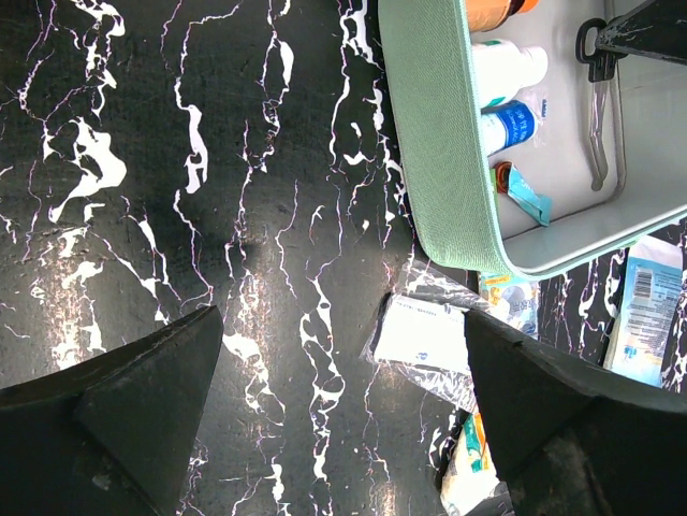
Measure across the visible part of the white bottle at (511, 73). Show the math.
Actual span ~ 3.6 cm
Opposite edges: (507, 41), (515, 95)
Span in pixels = sqrt((515 - 507)**2 + (95 - 41)**2) = 55 px
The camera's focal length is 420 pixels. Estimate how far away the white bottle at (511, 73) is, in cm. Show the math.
Depth = focal length * actual span / span in pixels = 420 * 3.6 / 55 = 27.5 cm
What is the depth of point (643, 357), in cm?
44.5
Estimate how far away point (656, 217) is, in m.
0.322
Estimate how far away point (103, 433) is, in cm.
7.7
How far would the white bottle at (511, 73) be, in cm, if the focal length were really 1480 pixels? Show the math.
Depth = focal length * actual span / span in pixels = 1480 * 3.6 / 55 = 96.9 cm
